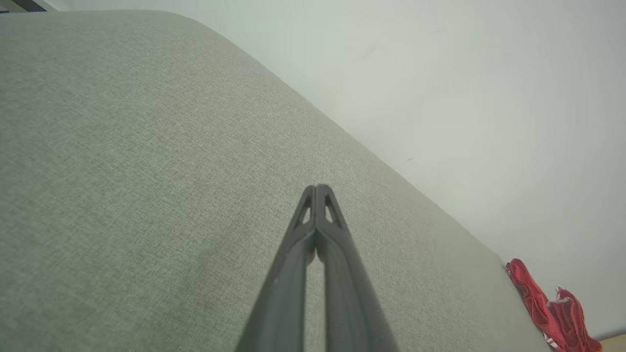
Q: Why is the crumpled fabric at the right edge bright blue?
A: The crumpled fabric at the right edge is actually red, not blue.
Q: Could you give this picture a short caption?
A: Gripper above a plain grey-green surface
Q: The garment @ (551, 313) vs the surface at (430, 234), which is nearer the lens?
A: surface at (430, 234)
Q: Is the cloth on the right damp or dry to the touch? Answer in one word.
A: Unknown
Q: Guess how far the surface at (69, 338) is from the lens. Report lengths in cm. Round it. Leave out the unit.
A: 10
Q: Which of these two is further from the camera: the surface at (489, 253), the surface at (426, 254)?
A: surface at (489, 253)
